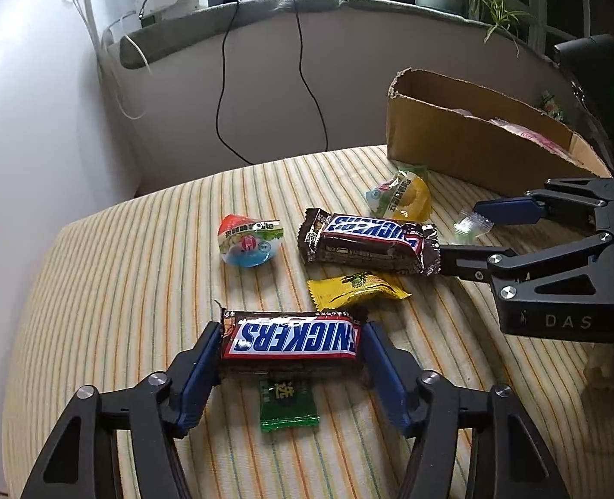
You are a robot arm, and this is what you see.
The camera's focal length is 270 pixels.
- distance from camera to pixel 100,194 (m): 0.323
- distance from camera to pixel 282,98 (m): 0.445
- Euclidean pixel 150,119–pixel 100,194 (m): 0.184
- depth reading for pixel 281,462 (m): 0.081
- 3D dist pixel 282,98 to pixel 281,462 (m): 0.523
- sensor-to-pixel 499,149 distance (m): 0.155
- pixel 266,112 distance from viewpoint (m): 0.458
